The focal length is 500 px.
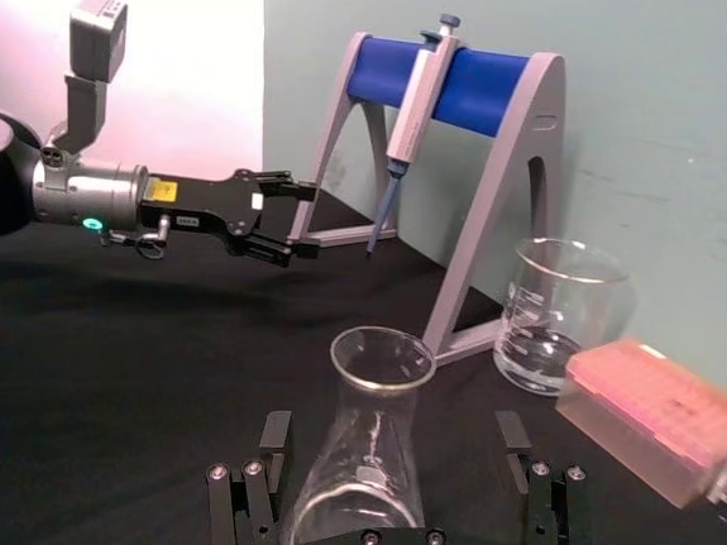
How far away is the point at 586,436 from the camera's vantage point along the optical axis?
0.395m

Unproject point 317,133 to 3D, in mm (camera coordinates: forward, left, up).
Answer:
(933, 85, 261)

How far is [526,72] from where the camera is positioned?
0.391 m

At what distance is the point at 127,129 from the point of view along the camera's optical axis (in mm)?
1052

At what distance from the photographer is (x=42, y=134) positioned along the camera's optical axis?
99.3cm

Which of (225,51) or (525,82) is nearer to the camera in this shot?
(525,82)

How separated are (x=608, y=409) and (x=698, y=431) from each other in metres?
0.058

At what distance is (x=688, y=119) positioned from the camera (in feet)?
1.264

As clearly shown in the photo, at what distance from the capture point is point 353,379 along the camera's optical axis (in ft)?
0.651

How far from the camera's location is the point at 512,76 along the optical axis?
41.1cm

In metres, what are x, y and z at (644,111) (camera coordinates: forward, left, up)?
(0.414, -0.238, 0.136)

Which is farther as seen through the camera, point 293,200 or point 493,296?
point 293,200

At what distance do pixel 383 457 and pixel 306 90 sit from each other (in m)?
0.848

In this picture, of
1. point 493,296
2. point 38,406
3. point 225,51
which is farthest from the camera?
point 225,51

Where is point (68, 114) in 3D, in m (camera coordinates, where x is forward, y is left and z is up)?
(0.344, 0.204, 0.110)

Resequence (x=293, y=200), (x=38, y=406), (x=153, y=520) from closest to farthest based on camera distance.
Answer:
(x=153, y=520) → (x=38, y=406) → (x=293, y=200)

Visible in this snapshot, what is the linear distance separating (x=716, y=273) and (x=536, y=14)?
29.7 cm

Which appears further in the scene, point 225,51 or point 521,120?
point 225,51

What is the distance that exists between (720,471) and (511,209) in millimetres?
312

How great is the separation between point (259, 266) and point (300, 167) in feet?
1.521

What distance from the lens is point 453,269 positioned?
0.439 m

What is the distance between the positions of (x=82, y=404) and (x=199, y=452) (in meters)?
0.103

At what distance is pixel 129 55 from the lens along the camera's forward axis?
3.244 ft
